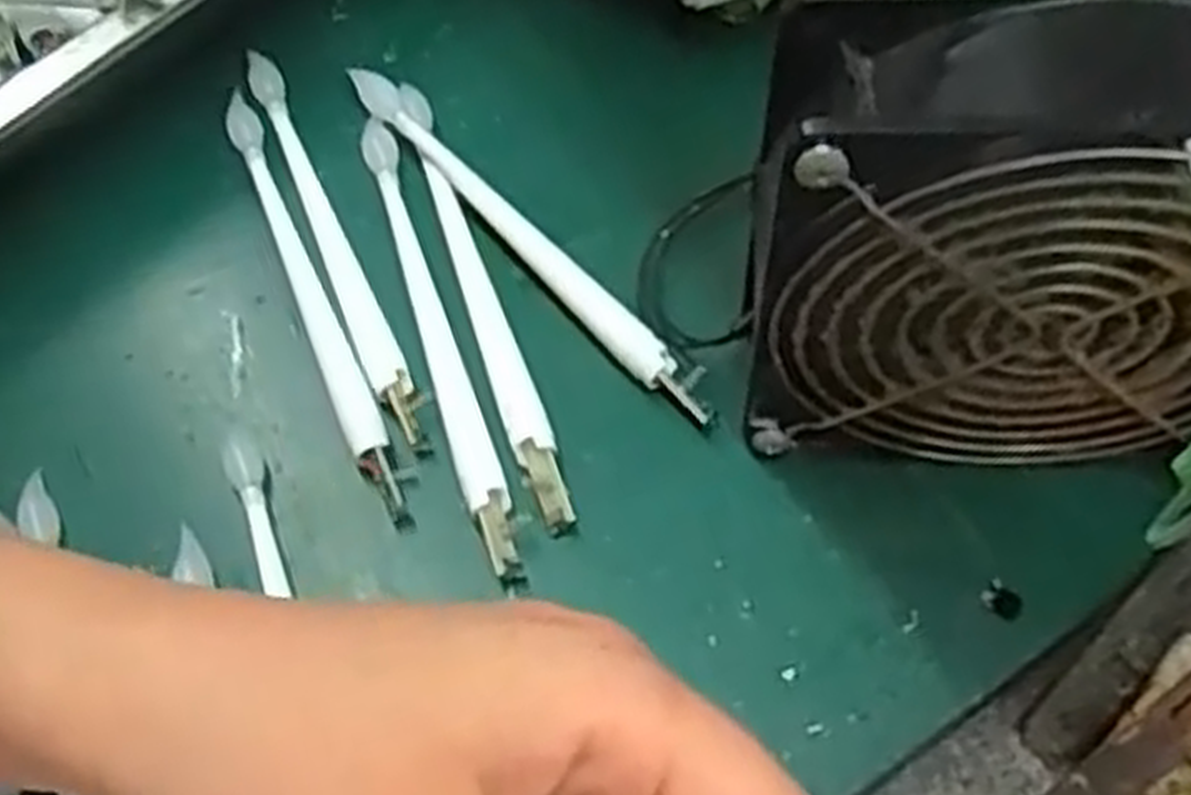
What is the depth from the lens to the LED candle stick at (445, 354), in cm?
35.1
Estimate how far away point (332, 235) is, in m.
0.37
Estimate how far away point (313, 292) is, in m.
0.36
